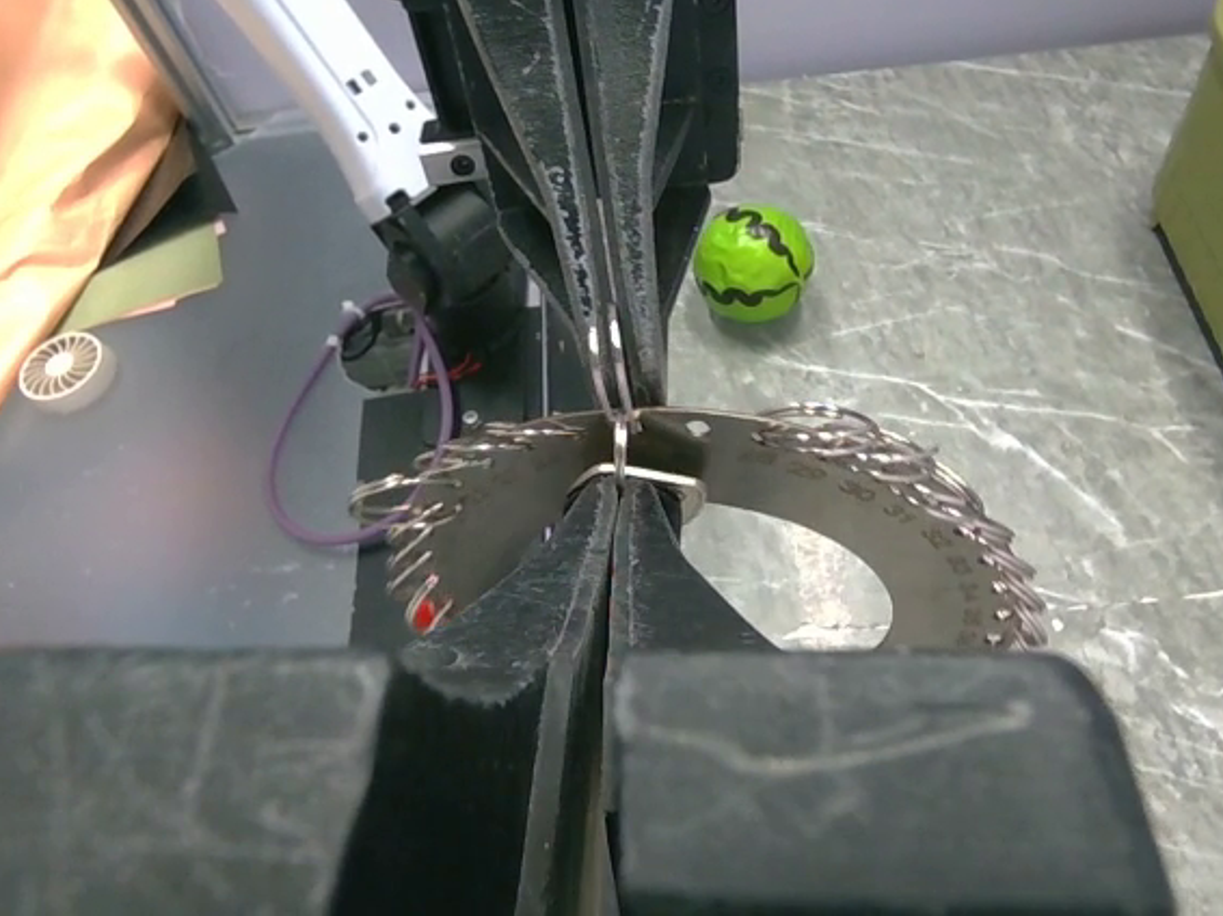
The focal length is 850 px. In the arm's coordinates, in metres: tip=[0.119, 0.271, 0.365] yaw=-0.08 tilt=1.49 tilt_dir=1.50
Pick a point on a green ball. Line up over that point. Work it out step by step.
Green ball: pixel (755, 258)
Where the gripper would land: (692, 821)
Error right in the image ≈ 0.050 m
Error up in the image ≈ 0.322 m
Image right, in the arm's axes = (cos(yaw), sin(yaw)) = (cos(-0.08), sin(-0.08)) = (0.997, -0.080)
Image up, in the arm's axes = (-sin(yaw), cos(yaw)) = (0.080, 0.997)
Move = error right × image right + error up × image up = 0.050 × (0.997, -0.080) + 0.322 × (0.080, 0.997) = (0.076, 0.317) m
Goal = tip + move = (0.119, 0.271) + (0.076, 0.317) = (0.195, 0.588) m
Length of the move = √(0.076² + 0.317²) = 0.326 m
Already lined up (within 0.02 m)? 0.326 ≥ 0.02, so no
